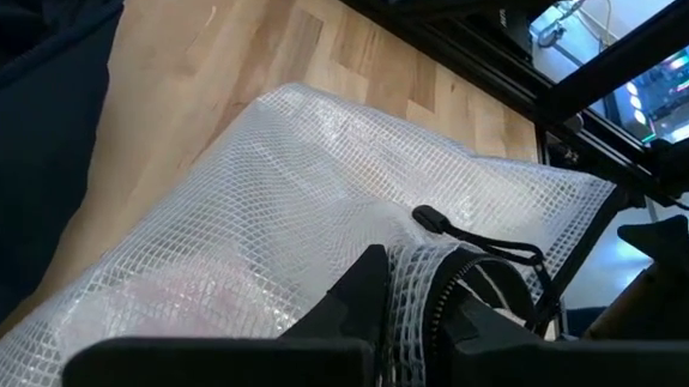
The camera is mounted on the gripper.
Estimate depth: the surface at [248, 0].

Approx. 34.8 cm.

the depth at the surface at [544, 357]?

Approx. 3.4 cm.

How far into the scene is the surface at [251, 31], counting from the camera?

Approx. 33.4 cm.

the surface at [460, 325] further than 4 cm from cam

Yes.

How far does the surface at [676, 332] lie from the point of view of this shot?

Approx. 16.6 cm.

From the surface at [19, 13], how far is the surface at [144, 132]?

Approx. 8.4 cm.

